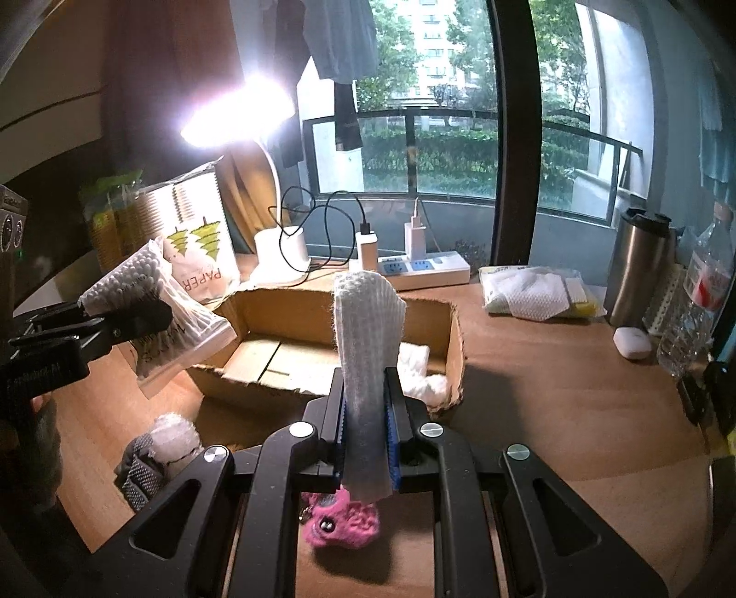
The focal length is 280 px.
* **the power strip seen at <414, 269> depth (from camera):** 43 centimetres.
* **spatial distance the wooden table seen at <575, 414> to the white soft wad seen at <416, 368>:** 18 centimetres.
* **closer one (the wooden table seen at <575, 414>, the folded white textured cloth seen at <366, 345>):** The folded white textured cloth.
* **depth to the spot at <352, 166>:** 54 centimetres.
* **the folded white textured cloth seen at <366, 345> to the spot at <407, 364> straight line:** 11 centimetres.
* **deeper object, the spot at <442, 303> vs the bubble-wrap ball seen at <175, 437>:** The spot at <442, 303>.
